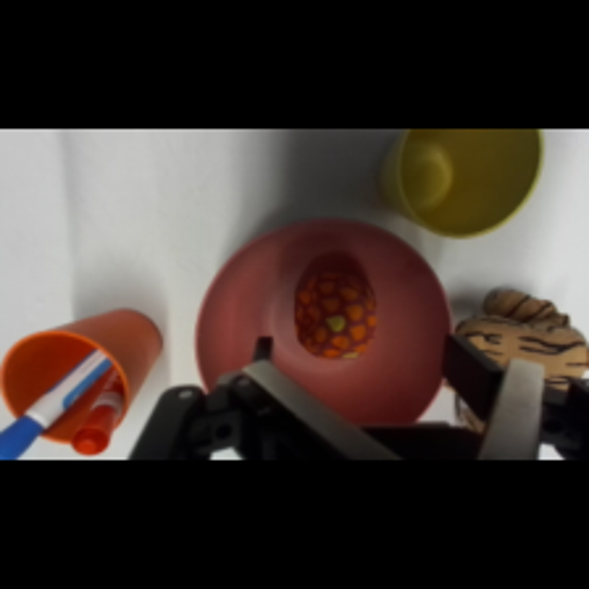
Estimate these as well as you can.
Point to a pink bowl, then give the depth in millimetres. Answer: (243, 316), 252mm
Give the pixel coordinates of an orange-red cup. Answer: (132, 337)
From where this photo was taken, how far away is the small yellow cup (millimetres)? A rough figure will do. Answer: The picture puts the small yellow cup at a depth of 228mm.
